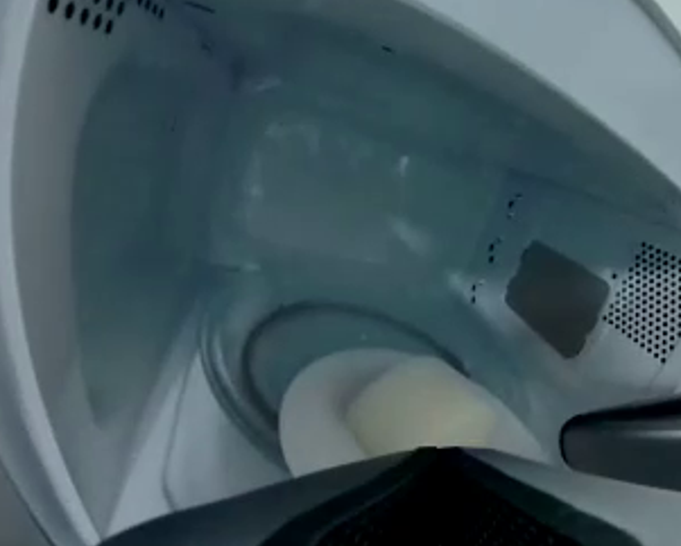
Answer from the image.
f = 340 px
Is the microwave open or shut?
Open
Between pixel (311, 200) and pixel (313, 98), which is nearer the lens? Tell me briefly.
Pixel (313, 98) is closest.
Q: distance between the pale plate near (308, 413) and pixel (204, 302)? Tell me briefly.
It comes to 13.5 cm.
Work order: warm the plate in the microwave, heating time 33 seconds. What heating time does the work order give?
The work order gives a heating time of 33 seconds.
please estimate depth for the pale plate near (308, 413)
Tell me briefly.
17.1 cm from the camera.
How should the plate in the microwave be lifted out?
Grip the rim and keep it level
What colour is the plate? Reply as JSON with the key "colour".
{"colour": "white"}
